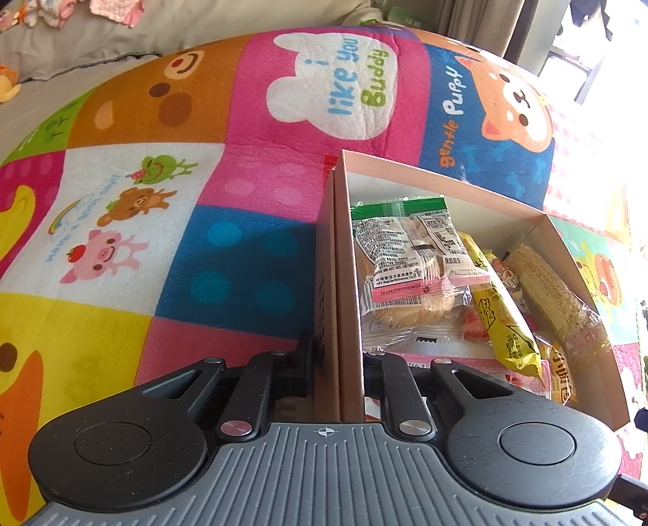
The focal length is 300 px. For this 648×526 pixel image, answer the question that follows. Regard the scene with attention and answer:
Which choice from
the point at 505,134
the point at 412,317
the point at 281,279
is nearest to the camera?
the point at 412,317

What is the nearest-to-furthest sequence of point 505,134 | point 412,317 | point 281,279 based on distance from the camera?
point 412,317 → point 281,279 → point 505,134

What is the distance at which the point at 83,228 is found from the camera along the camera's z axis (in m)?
0.193

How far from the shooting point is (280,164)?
0.876ft

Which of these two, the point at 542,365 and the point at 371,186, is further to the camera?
the point at 371,186

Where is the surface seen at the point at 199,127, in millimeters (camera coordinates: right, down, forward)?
(-122, -137, 257)

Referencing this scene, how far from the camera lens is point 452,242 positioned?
16.2cm

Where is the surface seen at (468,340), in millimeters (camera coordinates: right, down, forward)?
(81, 41, 153)

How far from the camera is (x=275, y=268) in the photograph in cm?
19.4

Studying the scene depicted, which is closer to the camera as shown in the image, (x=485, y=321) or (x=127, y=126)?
(x=485, y=321)

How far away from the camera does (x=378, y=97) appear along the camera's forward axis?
26.8 centimetres

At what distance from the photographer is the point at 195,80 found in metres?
0.241

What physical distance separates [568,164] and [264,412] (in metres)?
0.470

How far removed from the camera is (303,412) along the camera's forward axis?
12.7cm

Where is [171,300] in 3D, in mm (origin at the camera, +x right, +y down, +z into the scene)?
(-90, 20, 163)

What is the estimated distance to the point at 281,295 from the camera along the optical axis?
18.4cm

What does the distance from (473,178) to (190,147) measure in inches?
12.00

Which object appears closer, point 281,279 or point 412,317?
point 412,317

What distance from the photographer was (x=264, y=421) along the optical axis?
0.211 ft

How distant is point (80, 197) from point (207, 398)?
0.951ft

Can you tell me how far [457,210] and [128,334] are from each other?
236 mm

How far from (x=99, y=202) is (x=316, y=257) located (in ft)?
0.694

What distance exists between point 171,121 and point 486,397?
32.1cm
